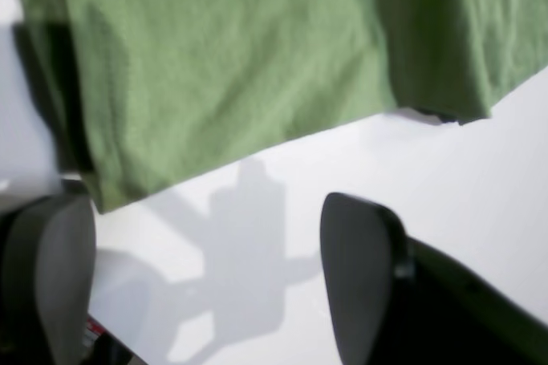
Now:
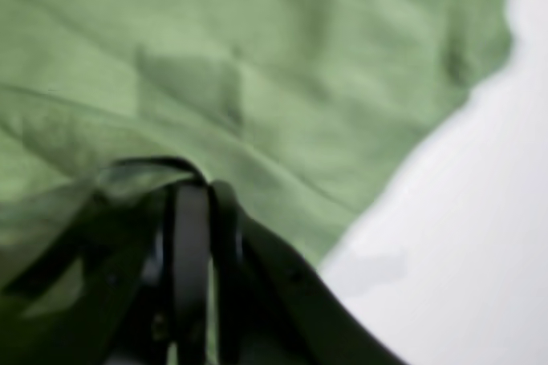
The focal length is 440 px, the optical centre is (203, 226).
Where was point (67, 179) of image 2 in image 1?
out of view
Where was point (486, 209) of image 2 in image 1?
out of view
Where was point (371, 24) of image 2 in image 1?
out of view
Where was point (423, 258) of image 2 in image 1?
out of view
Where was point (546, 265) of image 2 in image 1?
out of view
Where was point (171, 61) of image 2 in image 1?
out of view
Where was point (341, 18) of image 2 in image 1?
out of view
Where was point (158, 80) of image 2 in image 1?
out of view
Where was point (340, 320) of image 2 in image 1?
on the gripper
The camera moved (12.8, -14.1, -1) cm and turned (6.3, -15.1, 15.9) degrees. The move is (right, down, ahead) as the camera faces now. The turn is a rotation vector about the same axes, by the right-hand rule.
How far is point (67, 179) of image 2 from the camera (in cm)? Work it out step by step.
Match in image 1: out of view, so can't triangulate
Depth by eye ≈ 12.7 cm
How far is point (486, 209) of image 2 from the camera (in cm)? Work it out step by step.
Match in image 1: out of view, so can't triangulate
Depth by eye ≈ 21.0 cm
